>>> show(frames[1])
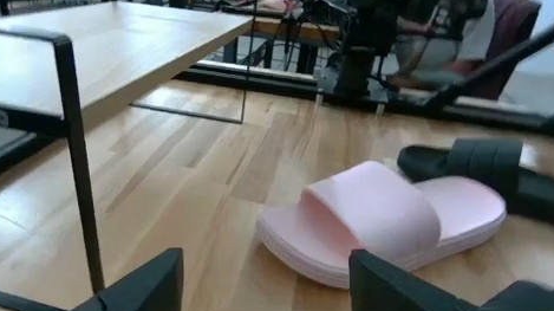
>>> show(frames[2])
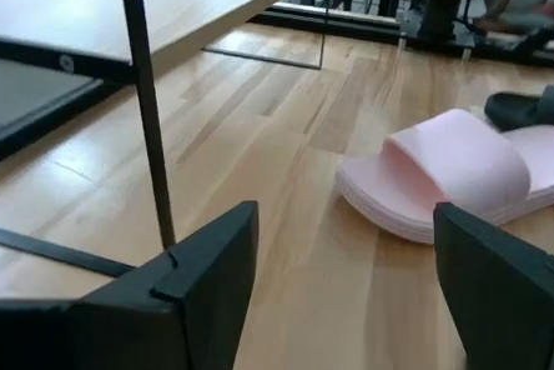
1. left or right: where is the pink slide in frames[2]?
right
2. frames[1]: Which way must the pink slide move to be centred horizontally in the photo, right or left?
left
